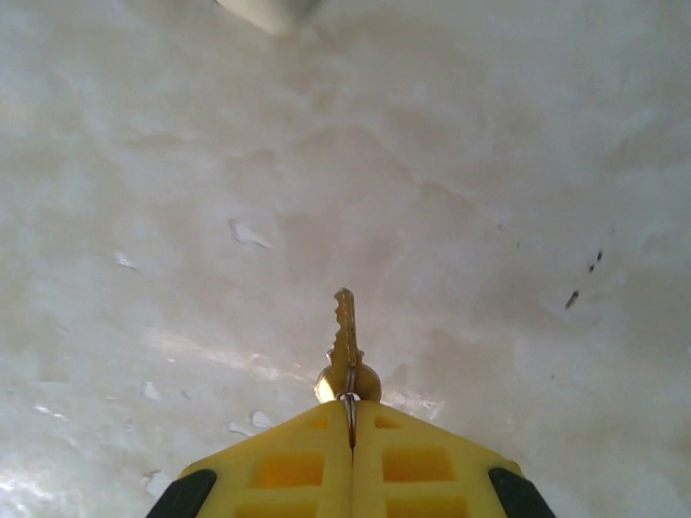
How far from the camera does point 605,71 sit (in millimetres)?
127

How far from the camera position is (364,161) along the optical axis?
5.64 inches

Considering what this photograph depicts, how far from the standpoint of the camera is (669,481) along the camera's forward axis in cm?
14.1

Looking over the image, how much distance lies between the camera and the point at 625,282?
13.5 cm

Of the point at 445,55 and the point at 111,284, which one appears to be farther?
the point at 111,284

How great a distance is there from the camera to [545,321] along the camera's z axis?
0.461 feet

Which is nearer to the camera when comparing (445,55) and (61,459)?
(445,55)

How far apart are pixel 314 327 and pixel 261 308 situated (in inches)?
0.83

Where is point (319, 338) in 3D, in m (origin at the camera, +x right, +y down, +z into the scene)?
(-0.010, 0.027, 0.155)

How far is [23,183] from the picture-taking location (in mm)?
167

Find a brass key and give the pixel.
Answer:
(346,343)

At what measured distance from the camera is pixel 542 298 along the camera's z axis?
0.140 meters

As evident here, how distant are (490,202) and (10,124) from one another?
0.603 ft

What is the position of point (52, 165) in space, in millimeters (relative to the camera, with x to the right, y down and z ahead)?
(-114, -38, 164)

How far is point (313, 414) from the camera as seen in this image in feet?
0.273

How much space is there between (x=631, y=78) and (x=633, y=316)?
0.242ft

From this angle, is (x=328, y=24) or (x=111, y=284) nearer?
(x=328, y=24)

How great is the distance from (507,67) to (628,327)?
9.2 centimetres
